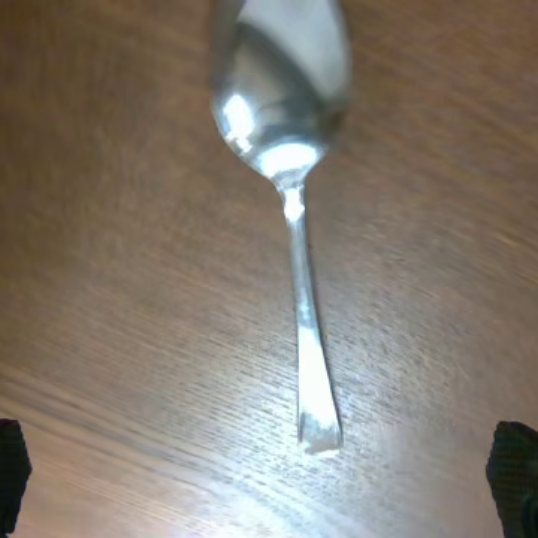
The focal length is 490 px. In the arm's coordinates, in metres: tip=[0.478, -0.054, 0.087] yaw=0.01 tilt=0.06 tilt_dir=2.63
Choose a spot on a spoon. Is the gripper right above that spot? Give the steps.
Spoon: at (281, 45)
Spot straight below the gripper: (266, 264)
Error right in the picture ≈ 0.004 m
Error up in the picture ≈ 0.074 m
Picture right, in the arm's axes = (cos(yaw), sin(yaw)) = (cos(0.01), sin(0.01)) = (1.000, 0.010)
Picture up, in the arm's axes = (-sin(yaw), cos(yaw)) = (-0.010, 1.000)
Move = error right × picture right + error up × picture up = 0.004 × (1.000, 0.010) + 0.074 × (-0.010, 1.000) = (0.003, 0.074) m
New position = tip + move = (0.478, -0.054) + (0.003, 0.074) = (0.481, 0.020) m
Length of the move = √(0.003² + 0.074²) = 0.074 m
Lined up (within 0.02 m)? 0.074 ≥ 0.02, so no
